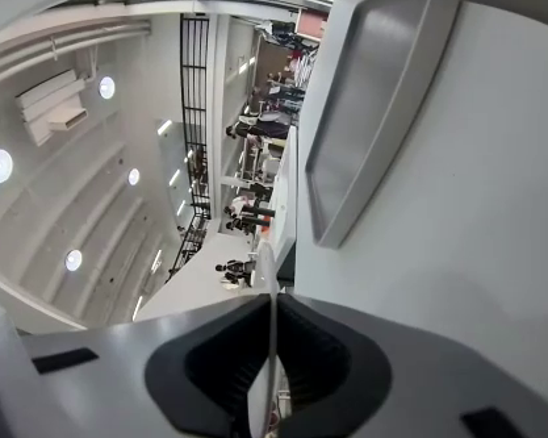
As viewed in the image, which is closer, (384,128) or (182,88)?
(384,128)

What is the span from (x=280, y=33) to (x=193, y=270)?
573.0 cm

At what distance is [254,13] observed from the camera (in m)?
2.38

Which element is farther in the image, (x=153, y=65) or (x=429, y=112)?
(x=153, y=65)

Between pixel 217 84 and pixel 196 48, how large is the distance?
1.03 m

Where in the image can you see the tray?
(372, 99)

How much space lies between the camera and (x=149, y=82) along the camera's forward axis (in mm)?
3762

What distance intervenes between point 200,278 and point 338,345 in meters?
5.52

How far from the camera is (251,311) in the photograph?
90 millimetres

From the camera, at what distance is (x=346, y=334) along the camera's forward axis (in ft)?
0.22

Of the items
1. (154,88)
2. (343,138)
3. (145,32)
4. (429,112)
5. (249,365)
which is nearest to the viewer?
(249,365)

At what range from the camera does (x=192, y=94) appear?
4.20m

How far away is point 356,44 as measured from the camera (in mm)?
240

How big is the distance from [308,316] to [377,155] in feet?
0.51

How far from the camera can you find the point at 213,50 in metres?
3.44

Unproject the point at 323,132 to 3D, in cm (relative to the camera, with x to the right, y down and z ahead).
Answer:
(10.5, -18.0, 38.4)

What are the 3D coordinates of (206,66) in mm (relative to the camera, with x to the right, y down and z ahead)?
(-1566, -3496, 3684)

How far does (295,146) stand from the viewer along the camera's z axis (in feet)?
2.98
